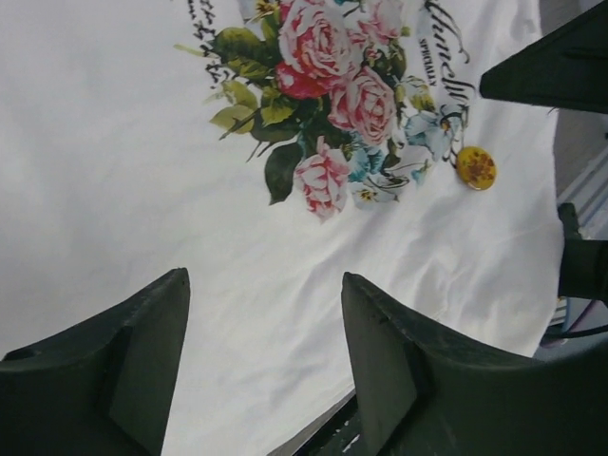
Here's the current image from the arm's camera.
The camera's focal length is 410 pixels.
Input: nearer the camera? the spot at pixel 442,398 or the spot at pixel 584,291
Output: the spot at pixel 442,398
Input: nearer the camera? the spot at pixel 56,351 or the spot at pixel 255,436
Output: the spot at pixel 56,351
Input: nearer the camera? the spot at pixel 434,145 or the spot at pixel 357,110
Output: the spot at pixel 357,110
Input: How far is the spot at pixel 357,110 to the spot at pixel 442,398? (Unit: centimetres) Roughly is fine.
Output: around 28 cm
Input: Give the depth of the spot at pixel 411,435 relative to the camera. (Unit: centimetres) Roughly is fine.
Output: around 8 cm
